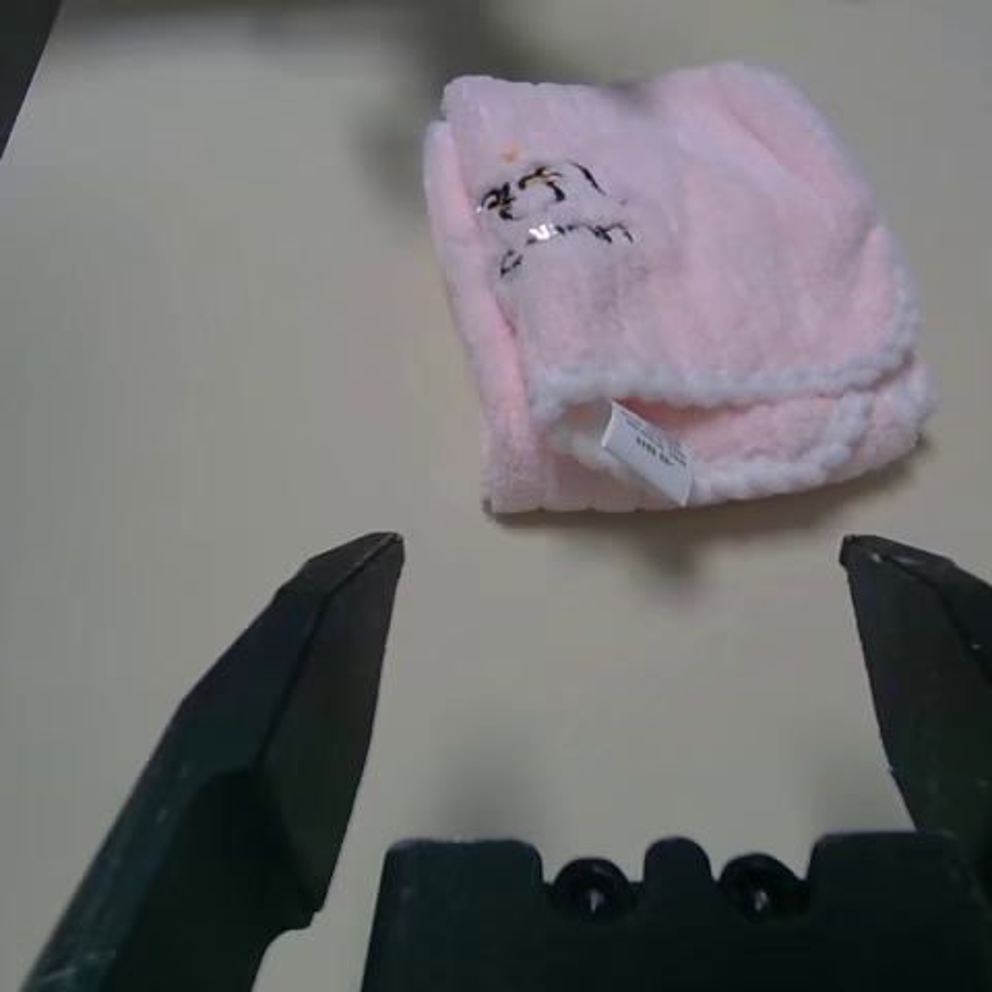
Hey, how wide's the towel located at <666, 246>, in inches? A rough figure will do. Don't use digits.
five inches
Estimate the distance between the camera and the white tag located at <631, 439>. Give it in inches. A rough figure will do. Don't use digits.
seven inches
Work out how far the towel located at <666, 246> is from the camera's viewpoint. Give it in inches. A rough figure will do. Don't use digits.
nine inches
